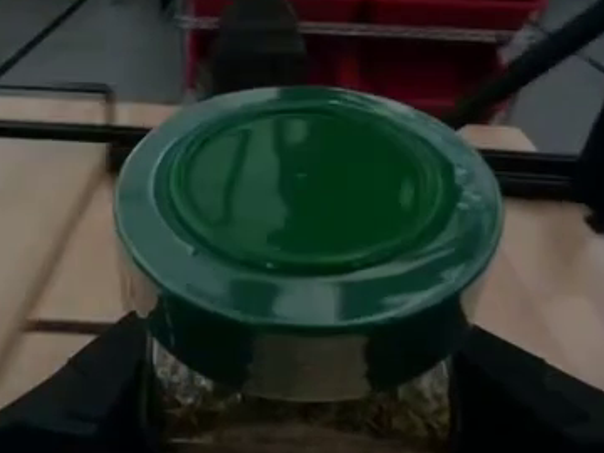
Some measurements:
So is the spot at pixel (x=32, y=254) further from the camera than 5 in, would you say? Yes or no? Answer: Yes.
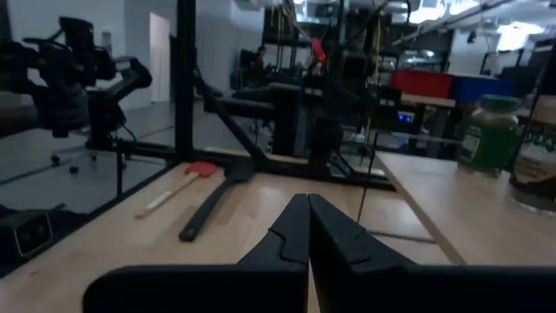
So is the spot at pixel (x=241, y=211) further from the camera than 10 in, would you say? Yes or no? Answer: Yes.
